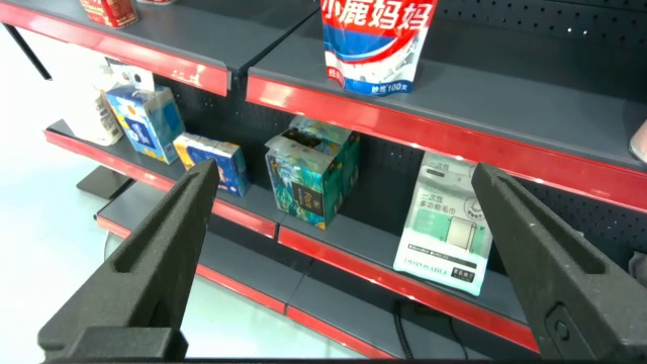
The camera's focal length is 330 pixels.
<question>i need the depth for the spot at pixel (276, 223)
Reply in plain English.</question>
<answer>Its depth is about 74.6 cm.</answer>
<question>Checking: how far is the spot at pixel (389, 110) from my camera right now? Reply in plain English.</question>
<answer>I'd say 41.4 cm.</answer>
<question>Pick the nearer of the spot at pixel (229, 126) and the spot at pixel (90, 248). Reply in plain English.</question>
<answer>Should be the spot at pixel (229, 126).</answer>
